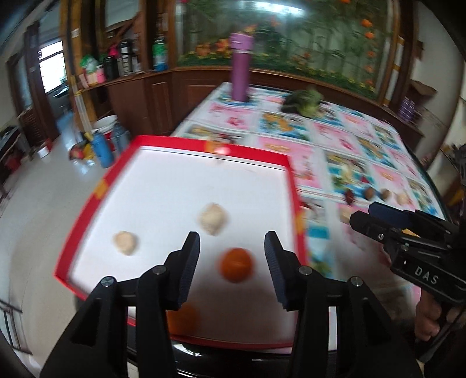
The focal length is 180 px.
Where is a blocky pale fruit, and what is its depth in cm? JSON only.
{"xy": [212, 221], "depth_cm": 18.0}
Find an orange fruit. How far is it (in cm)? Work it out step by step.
Position in the image: (236, 264)
Opposite edges: (220, 274), (252, 256)
Span in pixels = sqrt((252 - 220)^2 + (274 - 256)^2) = 37 px
Physical span: about 3.2 cm
Distance = focal length * physical span / span in pixels = 180 * 3.2 / 37 = 15.6 cm
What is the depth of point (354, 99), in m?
1.026
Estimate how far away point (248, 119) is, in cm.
41.7
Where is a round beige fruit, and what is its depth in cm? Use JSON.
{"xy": [125, 242], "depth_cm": 16.1}
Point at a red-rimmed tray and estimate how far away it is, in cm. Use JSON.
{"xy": [87, 215], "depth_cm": 17.1}
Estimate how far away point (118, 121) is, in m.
1.362
